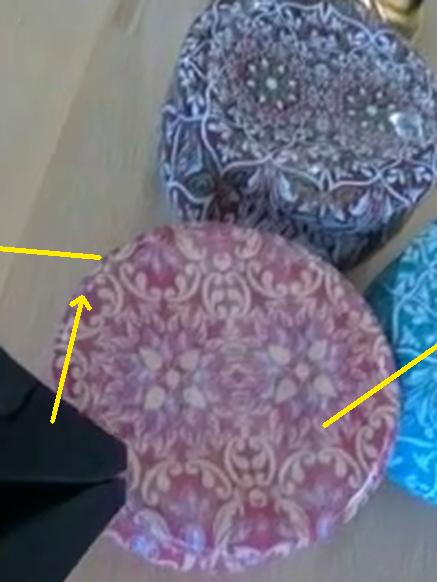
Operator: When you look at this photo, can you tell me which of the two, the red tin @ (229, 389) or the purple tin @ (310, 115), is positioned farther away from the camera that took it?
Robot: purple tin
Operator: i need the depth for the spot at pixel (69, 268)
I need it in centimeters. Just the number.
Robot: 33.3
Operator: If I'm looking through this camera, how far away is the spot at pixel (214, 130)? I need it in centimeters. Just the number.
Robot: 14.5
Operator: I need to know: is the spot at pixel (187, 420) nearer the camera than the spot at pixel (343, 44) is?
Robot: Yes.
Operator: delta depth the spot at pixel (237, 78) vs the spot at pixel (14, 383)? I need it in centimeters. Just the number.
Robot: 8.3
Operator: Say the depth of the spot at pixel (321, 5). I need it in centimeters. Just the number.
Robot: 17.0
